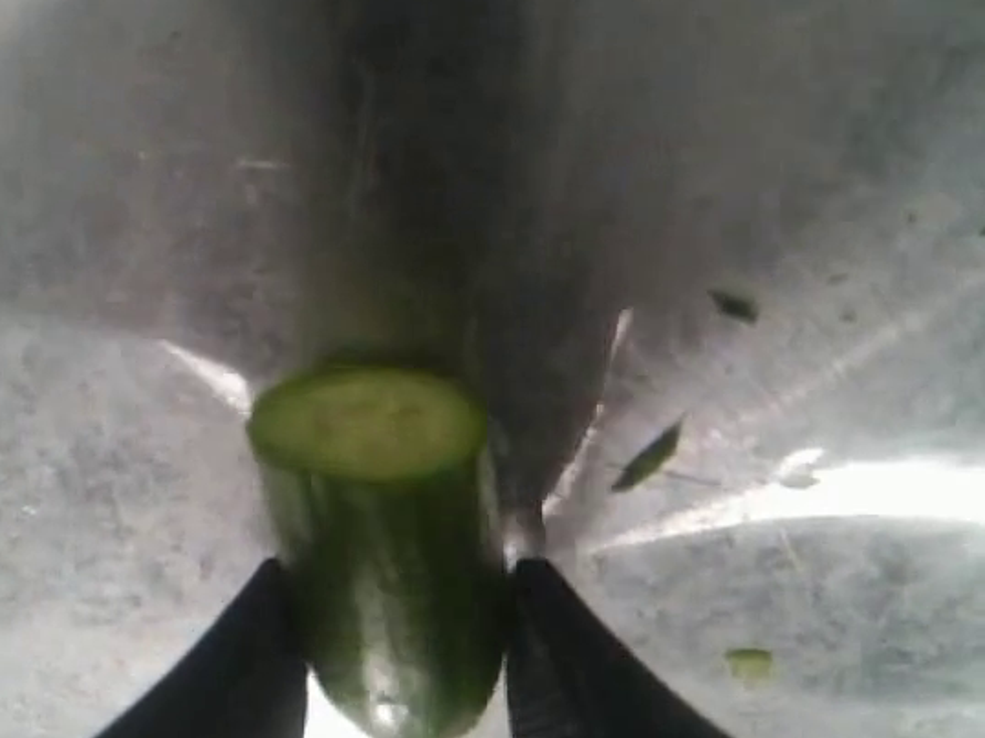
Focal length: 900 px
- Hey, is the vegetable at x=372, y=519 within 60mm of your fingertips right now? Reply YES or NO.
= YES
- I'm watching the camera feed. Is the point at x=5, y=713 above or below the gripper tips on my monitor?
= below
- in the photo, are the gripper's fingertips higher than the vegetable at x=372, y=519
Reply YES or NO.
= NO
